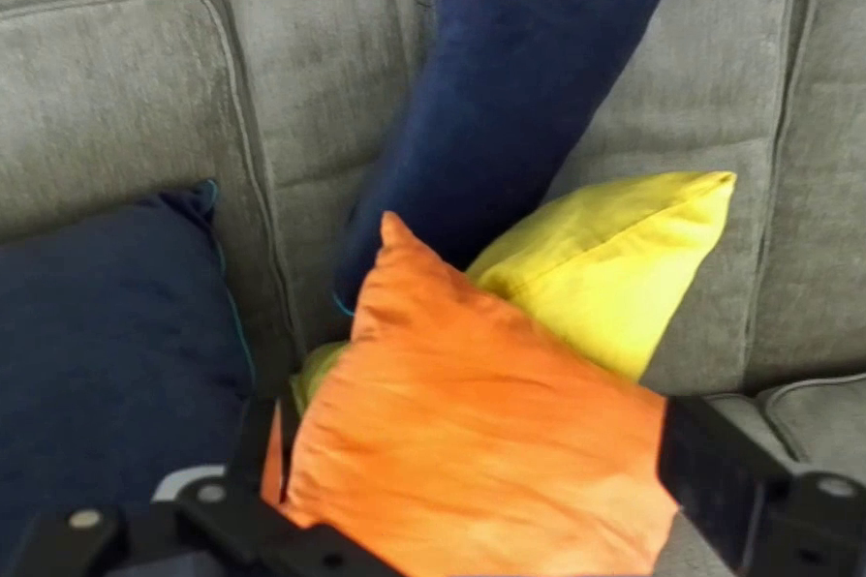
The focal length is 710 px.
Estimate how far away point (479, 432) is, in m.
0.50
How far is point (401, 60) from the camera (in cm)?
70.6
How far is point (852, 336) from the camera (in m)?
0.89
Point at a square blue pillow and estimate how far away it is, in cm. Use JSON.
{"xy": [31, 371], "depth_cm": 59.9}
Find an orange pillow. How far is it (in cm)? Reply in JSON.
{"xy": [475, 453], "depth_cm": 49.7}
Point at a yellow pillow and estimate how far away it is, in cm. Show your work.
Pixel: (591, 264)
Edge pixels: (547, 203), (689, 282)
Size in the image = sqrt((689 - 547)^2 + (282 - 203)^2) = 162 px
True size: about 13.6 cm
Distance from the camera = focal length * true size / size in the image = 710 * 13.6 / 162 = 59.6 cm
